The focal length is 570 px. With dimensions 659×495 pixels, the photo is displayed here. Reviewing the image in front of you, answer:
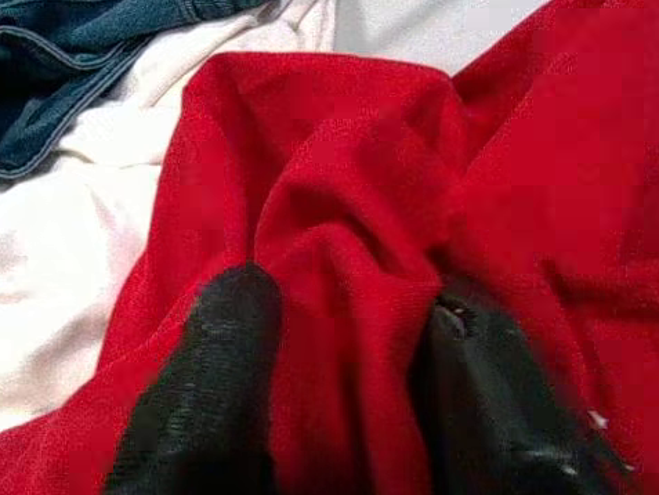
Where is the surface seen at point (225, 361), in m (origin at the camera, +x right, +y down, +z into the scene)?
(-0.012, 0.014, 0.067)

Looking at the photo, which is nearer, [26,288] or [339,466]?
[339,466]

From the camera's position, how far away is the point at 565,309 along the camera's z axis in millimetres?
99

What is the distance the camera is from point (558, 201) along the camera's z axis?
0.102 metres

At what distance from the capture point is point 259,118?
0.460ft

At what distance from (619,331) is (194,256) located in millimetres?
86

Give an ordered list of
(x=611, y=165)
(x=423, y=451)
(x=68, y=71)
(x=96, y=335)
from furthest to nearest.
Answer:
1. (x=68, y=71)
2. (x=96, y=335)
3. (x=611, y=165)
4. (x=423, y=451)

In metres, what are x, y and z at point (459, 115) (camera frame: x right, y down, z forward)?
(0.028, -0.029, 0.126)

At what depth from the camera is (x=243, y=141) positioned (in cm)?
13.7

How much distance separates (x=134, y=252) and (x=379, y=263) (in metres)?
0.101

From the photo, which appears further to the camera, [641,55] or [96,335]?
[96,335]

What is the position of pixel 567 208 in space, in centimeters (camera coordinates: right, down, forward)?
(4.1, -0.7, 10.1)

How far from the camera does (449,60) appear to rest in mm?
189

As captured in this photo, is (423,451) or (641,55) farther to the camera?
(641,55)

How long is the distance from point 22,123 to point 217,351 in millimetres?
181

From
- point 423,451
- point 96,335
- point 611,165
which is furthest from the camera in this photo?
point 96,335

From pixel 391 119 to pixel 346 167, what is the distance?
0.055 feet

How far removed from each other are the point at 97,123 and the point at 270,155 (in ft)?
0.298

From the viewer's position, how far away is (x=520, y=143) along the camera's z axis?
0.109 m

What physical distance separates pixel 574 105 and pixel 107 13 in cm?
17.1

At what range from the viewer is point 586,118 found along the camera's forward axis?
0.107 metres

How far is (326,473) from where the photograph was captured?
8.7 cm

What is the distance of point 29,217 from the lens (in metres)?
0.182
